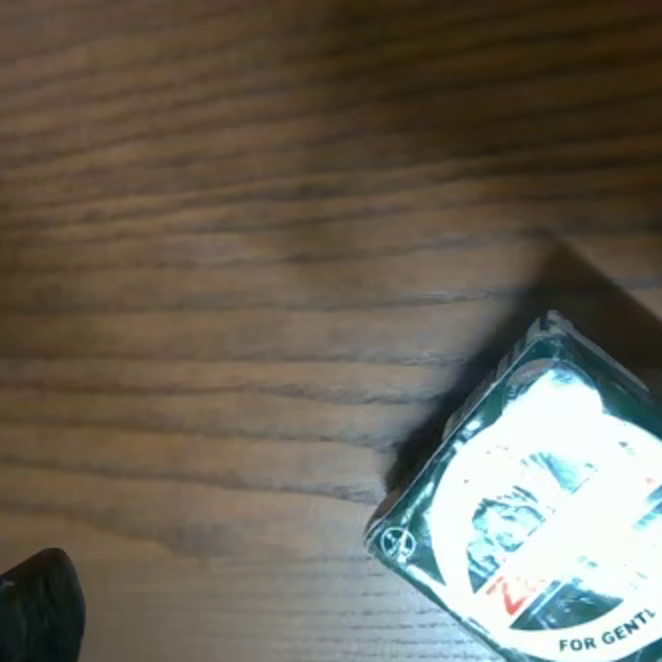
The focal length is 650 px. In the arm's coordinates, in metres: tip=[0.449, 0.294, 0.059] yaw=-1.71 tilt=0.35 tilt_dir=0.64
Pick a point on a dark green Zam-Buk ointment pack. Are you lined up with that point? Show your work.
Dark green Zam-Buk ointment pack: at (567, 527)
Where the gripper would land: (443, 493)
Error right in the picture ≈ 0.025 m
Error up in the picture ≈ -0.005 m
Picture right, in the arm's axes = (cos(yaw), sin(yaw)) = (cos(-1.71), sin(-1.71)) = (-0.139, -0.990)
Picture up, in the arm's axes = (-sin(yaw), cos(yaw)) = (0.990, -0.139)
Move = error right * picture right + error up * picture up = 0.025 * (-0.139, -0.990) + (-0.005) * (0.990, -0.139) = (-0.008, -0.024) m
New position = tip + move = (0.449, 0.294) + (-0.008, -0.024) = (0.441, 0.270) m
Distance to move = sqrt((-0.008)^2 + (-0.024)^2) = 0.025 m
Lined up (within 0.02 m)? 0.025 >= 0.02, so no
